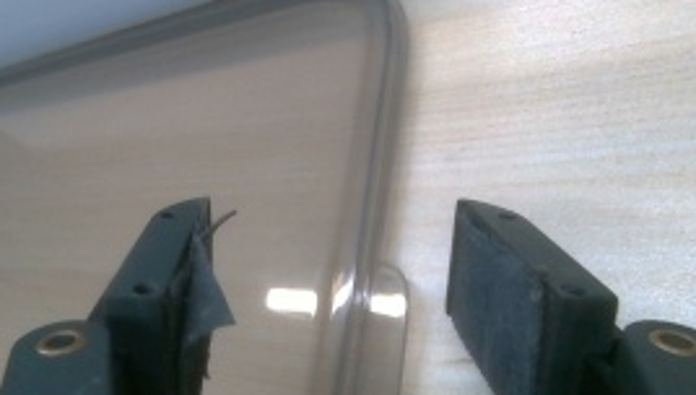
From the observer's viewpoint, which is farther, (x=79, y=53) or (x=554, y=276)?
(x=79, y=53)

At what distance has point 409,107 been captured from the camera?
157mm

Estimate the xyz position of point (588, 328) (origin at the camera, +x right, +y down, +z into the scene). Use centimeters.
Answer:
(2.8, 1.5, 7.0)

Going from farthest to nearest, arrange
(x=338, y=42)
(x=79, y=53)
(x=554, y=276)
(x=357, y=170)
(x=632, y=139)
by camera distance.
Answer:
(x=79, y=53) > (x=338, y=42) > (x=357, y=170) > (x=632, y=139) > (x=554, y=276)

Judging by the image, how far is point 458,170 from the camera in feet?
0.466

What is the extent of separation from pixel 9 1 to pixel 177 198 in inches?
5.21

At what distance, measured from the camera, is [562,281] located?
72 mm

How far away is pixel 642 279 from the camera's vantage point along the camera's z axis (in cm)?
11.6

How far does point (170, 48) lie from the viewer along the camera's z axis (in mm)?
215

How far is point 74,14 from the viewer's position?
228 millimetres

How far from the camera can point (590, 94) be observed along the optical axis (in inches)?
5.45

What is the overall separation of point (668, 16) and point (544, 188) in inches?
2.01

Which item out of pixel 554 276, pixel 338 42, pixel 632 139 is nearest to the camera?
pixel 554 276

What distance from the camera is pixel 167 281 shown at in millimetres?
71

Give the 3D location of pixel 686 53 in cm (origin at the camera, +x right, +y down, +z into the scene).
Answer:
(7.4, -3.2, 13.5)

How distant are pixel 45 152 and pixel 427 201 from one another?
0.162 meters

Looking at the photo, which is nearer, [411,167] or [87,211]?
[411,167]

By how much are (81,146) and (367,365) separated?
146mm

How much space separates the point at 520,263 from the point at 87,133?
0.186m

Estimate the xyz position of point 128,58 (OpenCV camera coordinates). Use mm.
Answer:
(-90, -57, 224)

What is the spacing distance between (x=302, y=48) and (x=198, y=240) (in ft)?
0.371

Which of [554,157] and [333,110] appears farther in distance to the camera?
[333,110]

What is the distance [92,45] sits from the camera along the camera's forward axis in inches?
9.45
